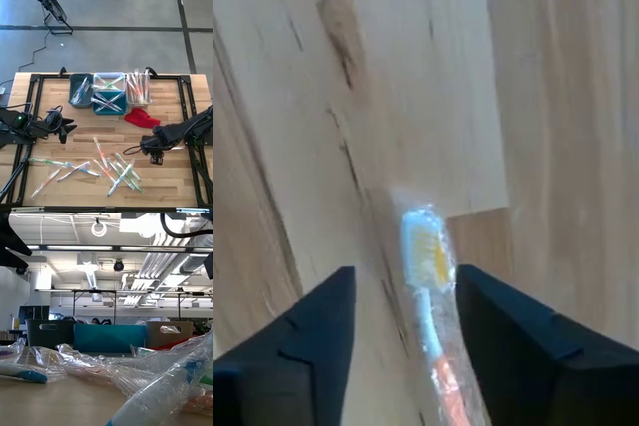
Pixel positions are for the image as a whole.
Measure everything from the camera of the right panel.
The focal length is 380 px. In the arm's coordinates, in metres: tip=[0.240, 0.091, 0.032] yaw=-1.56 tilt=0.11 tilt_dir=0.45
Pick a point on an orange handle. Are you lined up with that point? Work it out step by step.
Orange handle: at (450, 394)
Going straight down, the gripper lands at: (407, 234)
Error right in the picture ≈ 0.021 m
Error up in the picture ≈ -0.075 m
Picture right, in the arm's axes = (cos(yaw), sin(yaw)) = (cos(-1.56), sin(-1.56)) = (0.011, -1.000)
Picture up, in the arm's axes = (-sin(yaw), cos(yaw)) = (1.000, 0.011)
Move = error right × picture right + error up × picture up = 0.021 × (0.011, -1.000) + (-0.075) × (1.000, 0.011) = (-0.075, -0.022) m
New position = tip + move = (0.240, 0.091) + (-0.075, -0.022) = (0.165, 0.069) m
Length of the move = √((-0.075)² + (-0.022)²) = 0.078 m
Lined up (within 0.02 m)? 0.078 ≥ 0.02, so no
